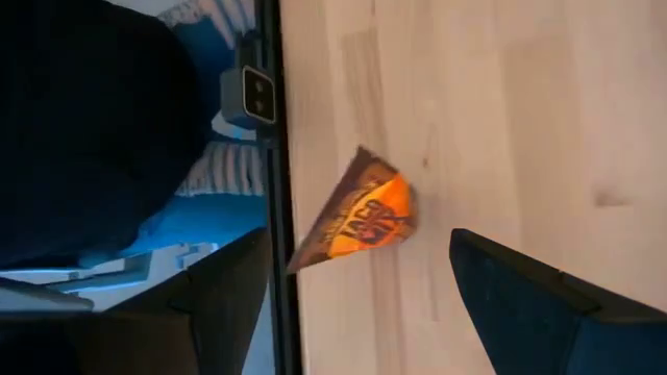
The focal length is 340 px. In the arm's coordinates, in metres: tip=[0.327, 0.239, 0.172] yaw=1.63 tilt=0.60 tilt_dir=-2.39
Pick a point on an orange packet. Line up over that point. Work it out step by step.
Orange packet: pixel (363, 217)
Where the gripper would land: (433, 227)
Offset right in the image ≈ -0.034 m
Offset up in the image ≈ 0.008 m
Image right, in the arm's axes = (cos(yaw), sin(yaw)) = (cos(1.63), sin(1.63)) = (-0.059, 0.998)
Image up, in the arm's axes = (-sin(yaw), cos(yaw)) = (-0.998, -0.059)
Move = offset right × image right + offset up × image up = -0.034 × (-0.059, 0.998) + 0.008 × (-0.998, -0.059) = (-0.006, -0.034) m
Target = tip + move = (0.327, 0.239) + (-0.006, -0.034) = (0.321, 0.205) m
Length of the move = √((-0.006)² + (-0.034)²) = 0.035 m
Lined up already (within 0.02 m)? 0.035 ≥ 0.02, so no
